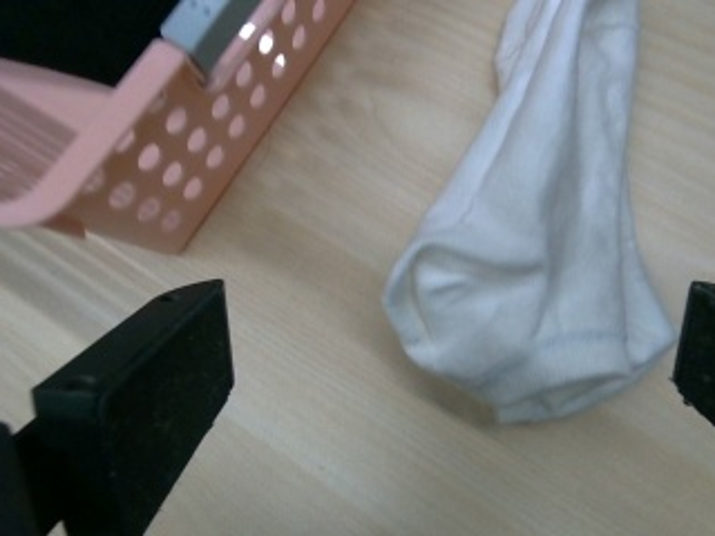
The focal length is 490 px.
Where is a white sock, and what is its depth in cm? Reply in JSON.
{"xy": [526, 313], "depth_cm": 16.1}
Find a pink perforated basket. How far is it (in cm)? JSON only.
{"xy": [72, 155], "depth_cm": 12.6}
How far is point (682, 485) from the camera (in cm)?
17.6
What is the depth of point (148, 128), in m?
0.147
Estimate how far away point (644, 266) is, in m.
0.191
